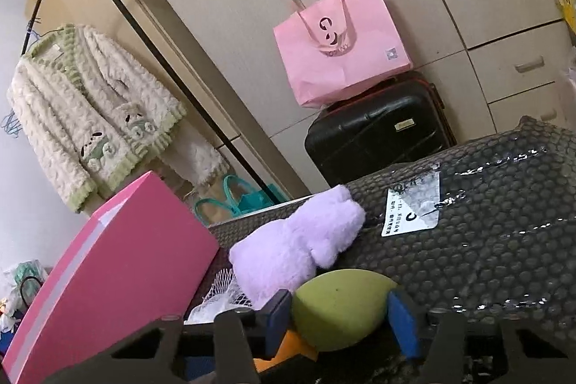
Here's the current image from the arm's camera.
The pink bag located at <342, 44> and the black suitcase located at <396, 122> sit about 24.1cm from each other.
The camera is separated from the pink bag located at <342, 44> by 73.5cm.
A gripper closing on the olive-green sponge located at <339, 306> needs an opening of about 4.4cm.
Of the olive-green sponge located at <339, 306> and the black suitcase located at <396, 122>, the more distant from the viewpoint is the black suitcase.
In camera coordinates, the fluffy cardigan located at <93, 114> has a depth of 83.1cm.
